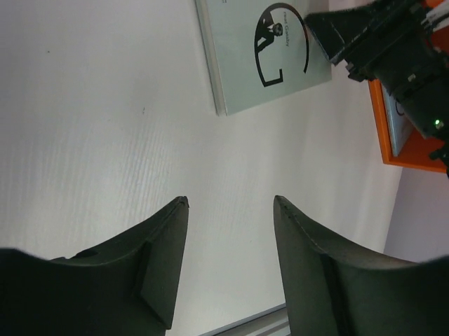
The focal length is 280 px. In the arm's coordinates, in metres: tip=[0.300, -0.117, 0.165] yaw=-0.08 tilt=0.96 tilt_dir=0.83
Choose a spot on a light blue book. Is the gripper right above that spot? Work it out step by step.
Light blue book: pixel (264, 57)
Spot straight below the gripper: (128, 169)
Gap right in the image ≈ 0.161 m
Gap up in the image ≈ 0.120 m
Image right, in the arm's axes = (cos(yaw), sin(yaw)) = (cos(-0.08), sin(-0.08)) = (0.997, -0.080)
Image up, in the arm's axes = (-sin(yaw), cos(yaw)) = (0.080, 0.997)
Move = gap right × image right + gap up × image up = 0.161 × (0.997, -0.080) + 0.120 × (0.080, 0.997) = (0.170, 0.107) m
Goal = tip + move = (0.300, -0.117) + (0.170, 0.107) = (0.470, -0.010) m
Distance to move = √(0.170² + 0.107²) = 0.201 m
Lined up (within 0.02 m)? 0.201 ≥ 0.02, so no
